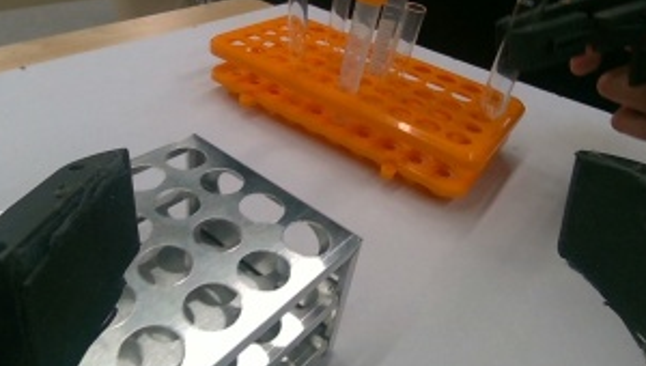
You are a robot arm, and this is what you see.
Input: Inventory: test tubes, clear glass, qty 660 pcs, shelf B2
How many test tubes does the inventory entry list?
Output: The entry lists 660 pcs.
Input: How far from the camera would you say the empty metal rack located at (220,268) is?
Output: 16.2 cm.
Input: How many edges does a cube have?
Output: A cube has 12 edges.
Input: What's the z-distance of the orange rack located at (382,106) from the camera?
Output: 33.8 cm.
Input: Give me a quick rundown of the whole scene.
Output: Two racks sit on a white surface, a silver metal one up close with empty holes and a plastic one behind it holding several clear tubes. Dark gripper jaws show at the left and right edges. At the upper right, another dark tool and some fingers are by a tube at the end of the far rack.
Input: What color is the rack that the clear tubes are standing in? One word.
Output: Orange
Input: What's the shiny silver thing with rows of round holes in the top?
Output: It's a metal test tube rack.
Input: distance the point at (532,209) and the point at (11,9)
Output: 165.3 cm.
